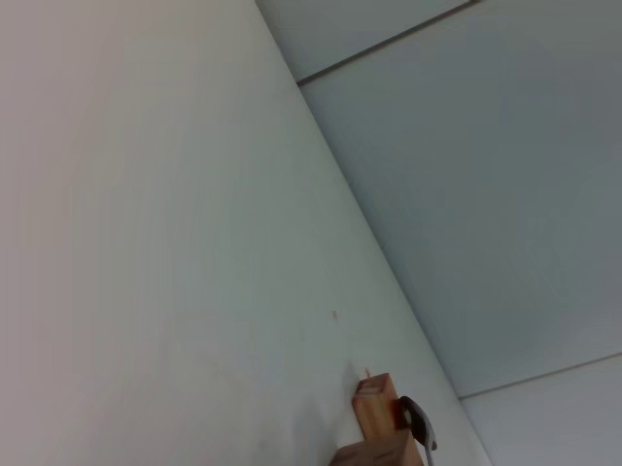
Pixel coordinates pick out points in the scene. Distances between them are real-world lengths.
the point at <522, 283> to the point at <383, 400> dist: 33.9cm
deeper object, the point at <383, 400> vs the point at <73, 345>: The point at <383, 400>
the point at <522, 283> z-depth: 55.4cm
